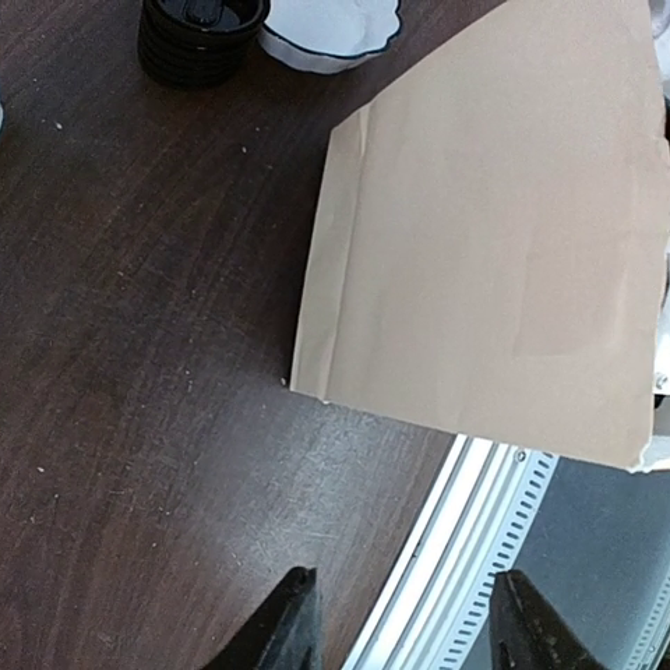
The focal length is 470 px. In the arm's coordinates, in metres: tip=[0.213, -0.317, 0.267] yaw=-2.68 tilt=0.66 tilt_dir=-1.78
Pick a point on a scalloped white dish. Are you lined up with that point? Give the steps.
Scalloped white dish: pixel (316, 35)
Spot straight below the gripper: (251, 445)
Gap right in the image ≈ 0.027 m
Gap up in the image ≈ 0.347 m
Image right, in the arm's axes = (cos(yaw), sin(yaw)) = (cos(-2.68), sin(-2.68)) = (-0.895, -0.445)
Image up, in the arm's axes = (-sin(yaw), cos(yaw)) = (0.445, -0.895)
Move = gap right × image right + gap up × image up = 0.027 × (-0.895, -0.445) + 0.347 × (0.445, -0.895) = (0.130, -0.323) m
New position = tip + move = (0.213, -0.317) + (0.130, -0.323) = (0.343, -0.640) m
Distance to move = √(0.130² + (-0.323)²) = 0.348 m
Lined up (within 0.02 m)? 0.348 ≥ 0.02, so no
